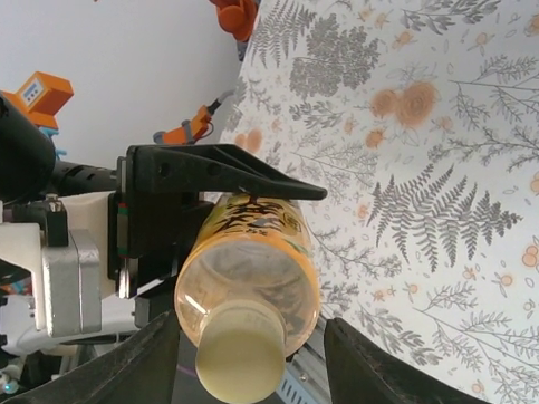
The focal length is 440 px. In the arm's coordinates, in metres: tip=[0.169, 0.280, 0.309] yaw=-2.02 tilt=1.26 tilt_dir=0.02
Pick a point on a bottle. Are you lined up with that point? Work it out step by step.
Bottle: pixel (247, 295)
Going straight down, the gripper lands at: (250, 322)
Error right in the image: about -0.018 m
Error up in the image: about 0.010 m
Image right, in the arm's axes = (cos(yaw), sin(yaw)) = (cos(-2.02), sin(-2.02)) = (-0.434, -0.901)
Image up, in the arm's axes = (-sin(yaw), cos(yaw)) = (0.901, -0.434)
Move = error right * image right + error up * image up = -0.018 * (-0.434, -0.901) + 0.010 * (0.901, -0.434) = (0.017, 0.012) m
Target = tip + move = (0.169, 0.280) + (0.017, 0.012) = (0.186, 0.292) m
Distance to move = sqrt(0.017^2 + 0.012^2) = 0.021 m
Lined up (within 0.02 m)? 0.021 >= 0.02, so no
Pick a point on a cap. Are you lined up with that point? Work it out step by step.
Cap: pixel (239, 356)
Going straight down, the gripper lands at: (250, 322)
Error right in the image: about -0.002 m
Error up in the image: about -0.012 m
Image right, in the arm's axes = (cos(yaw), sin(yaw)) = (cos(-2.02), sin(-2.02)) = (-0.434, -0.901)
Image up, in the arm's axes = (-sin(yaw), cos(yaw)) = (0.901, -0.434)
Move = error right * image right + error up * image up = -0.002 * (-0.434, -0.901) + (-0.012) * (0.901, -0.434) = (-0.010, 0.007) m
Target = tip + move = (0.169, 0.280) + (-0.010, 0.007) = (0.159, 0.287) m
Distance to move = sqrt((-0.010)^2 + 0.007^2) = 0.012 m
Lined up (within 0.02 m)? 0.012 < 0.02, so yes
